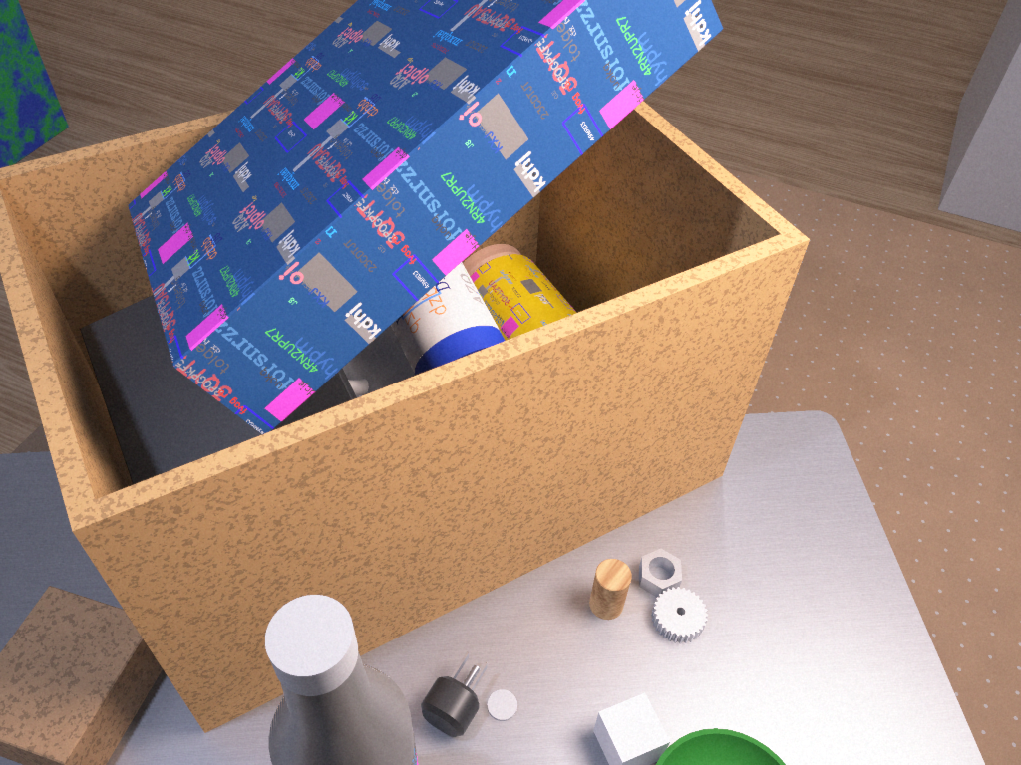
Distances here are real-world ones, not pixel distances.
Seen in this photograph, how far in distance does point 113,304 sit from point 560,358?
12.72 inches

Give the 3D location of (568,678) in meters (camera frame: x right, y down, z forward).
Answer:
(0.036, 0.181, 0.530)

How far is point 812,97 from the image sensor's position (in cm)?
229.3

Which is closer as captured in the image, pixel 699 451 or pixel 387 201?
pixel 387 201

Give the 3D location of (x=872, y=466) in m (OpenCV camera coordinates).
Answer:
(0.269, 0.062, 0.646)

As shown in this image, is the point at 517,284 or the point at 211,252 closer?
the point at 211,252

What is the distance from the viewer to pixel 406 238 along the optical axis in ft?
1.222

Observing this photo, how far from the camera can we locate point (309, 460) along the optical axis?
381mm

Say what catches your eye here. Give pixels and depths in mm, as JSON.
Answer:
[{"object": "block", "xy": [631, 733], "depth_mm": 481}, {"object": "coin", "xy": [502, 705], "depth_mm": 516}]

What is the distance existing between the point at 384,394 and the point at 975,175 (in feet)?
6.234

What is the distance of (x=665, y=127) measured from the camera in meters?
0.535

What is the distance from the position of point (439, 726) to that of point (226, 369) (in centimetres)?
25.6

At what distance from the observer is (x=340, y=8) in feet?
8.324

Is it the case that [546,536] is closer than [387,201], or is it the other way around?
[387,201]

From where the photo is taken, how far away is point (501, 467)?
46.7cm

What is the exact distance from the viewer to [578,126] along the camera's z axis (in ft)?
1.253

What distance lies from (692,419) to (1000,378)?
0.330m

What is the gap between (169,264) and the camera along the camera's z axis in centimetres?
42.0
